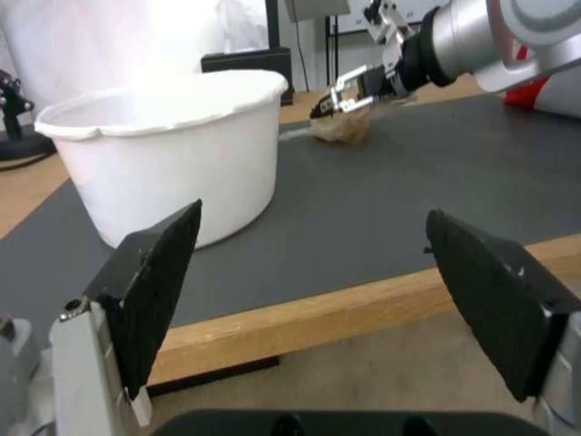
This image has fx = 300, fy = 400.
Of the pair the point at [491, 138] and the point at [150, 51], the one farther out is the point at [150, 51].
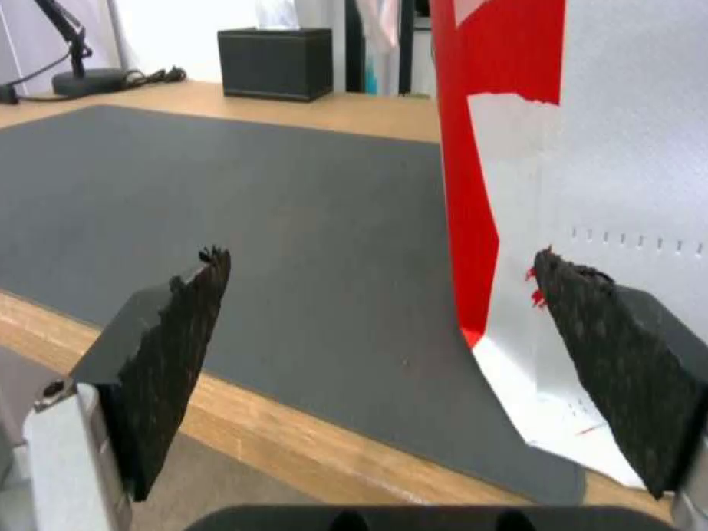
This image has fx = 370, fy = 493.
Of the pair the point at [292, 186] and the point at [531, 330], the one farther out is the point at [292, 186].
